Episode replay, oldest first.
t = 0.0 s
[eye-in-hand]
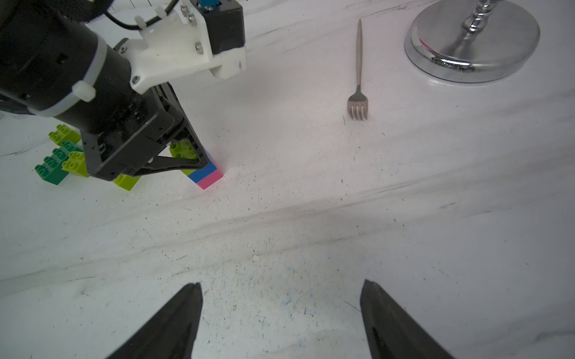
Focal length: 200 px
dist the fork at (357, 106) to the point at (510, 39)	205 mm
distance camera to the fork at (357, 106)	277 mm
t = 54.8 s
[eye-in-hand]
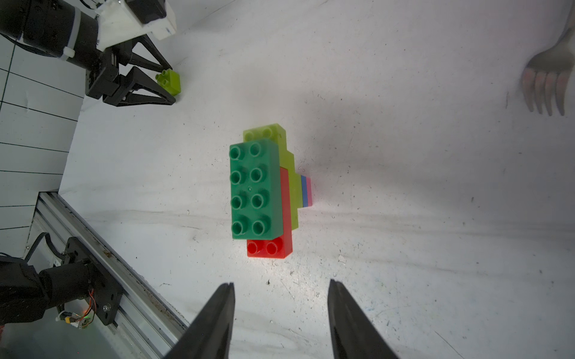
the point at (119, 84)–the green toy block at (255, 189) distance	276 mm
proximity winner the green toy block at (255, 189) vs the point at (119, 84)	the green toy block at (255, 189)
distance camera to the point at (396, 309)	198 mm
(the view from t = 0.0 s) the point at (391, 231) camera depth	211 mm
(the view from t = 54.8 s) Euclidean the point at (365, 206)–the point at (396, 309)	97 mm
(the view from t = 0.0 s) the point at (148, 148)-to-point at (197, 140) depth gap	49 mm
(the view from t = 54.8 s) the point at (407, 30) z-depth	212 mm
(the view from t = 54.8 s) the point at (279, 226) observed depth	143 mm
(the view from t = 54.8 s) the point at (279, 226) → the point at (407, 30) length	235 mm
